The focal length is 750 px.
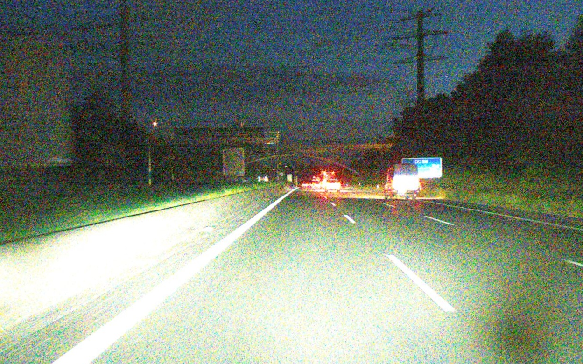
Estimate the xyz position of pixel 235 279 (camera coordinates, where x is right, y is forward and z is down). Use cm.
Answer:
(-84, 1144, 141)

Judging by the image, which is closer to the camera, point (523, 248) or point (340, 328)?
point (340, 328)

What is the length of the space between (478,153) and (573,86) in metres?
18.2

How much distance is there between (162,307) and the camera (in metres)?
9.01

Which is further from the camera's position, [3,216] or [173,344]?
[3,216]

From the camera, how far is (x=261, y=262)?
1373 cm

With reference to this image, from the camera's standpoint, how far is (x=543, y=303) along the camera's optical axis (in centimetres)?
941

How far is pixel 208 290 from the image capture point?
10.3 m

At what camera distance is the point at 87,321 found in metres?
8.24

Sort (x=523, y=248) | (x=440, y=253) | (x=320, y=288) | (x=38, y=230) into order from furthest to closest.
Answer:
(x=523, y=248) → (x=440, y=253) → (x=320, y=288) → (x=38, y=230)

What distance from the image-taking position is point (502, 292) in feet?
33.6

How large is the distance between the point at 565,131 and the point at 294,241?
39.1 meters

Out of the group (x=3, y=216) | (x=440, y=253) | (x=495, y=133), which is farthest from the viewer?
(x=495, y=133)

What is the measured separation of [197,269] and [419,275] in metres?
3.66

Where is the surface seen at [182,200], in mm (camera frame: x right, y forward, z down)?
(-2881, 20058, 467)

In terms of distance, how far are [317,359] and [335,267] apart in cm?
682

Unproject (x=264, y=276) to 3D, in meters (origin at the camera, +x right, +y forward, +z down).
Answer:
(-0.42, 11.84, 1.40)

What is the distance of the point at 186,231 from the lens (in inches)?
759

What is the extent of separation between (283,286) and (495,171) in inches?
2377

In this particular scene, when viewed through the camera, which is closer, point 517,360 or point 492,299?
point 517,360

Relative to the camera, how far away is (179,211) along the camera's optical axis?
18819 mm

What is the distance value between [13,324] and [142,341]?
1.52 metres

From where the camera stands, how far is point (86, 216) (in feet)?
37.0
